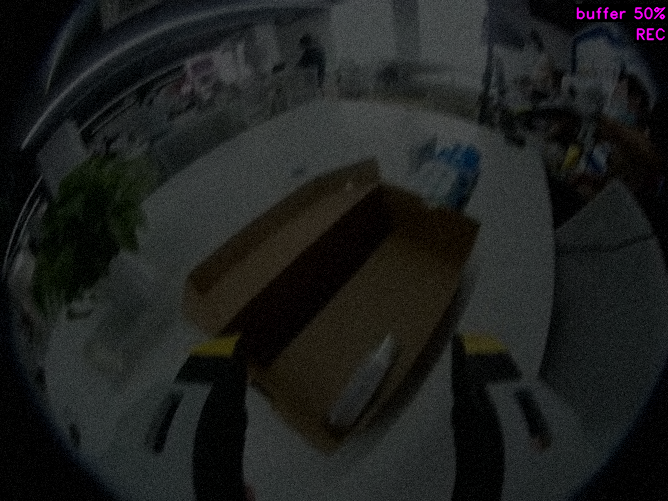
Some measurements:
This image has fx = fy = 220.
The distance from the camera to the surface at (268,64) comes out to 160.0 inches.
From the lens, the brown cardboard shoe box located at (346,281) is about 12.1 inches away.
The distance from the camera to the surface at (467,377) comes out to 2.6 inches.
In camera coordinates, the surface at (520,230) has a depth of 13.0 inches.
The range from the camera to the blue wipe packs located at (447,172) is 13.5 inches.
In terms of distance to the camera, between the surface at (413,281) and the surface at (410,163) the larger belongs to the surface at (410,163).
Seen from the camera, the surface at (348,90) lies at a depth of 128.9 inches.
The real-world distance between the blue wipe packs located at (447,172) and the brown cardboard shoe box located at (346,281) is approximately 9.9 inches.
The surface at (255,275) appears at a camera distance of 11.8 inches.
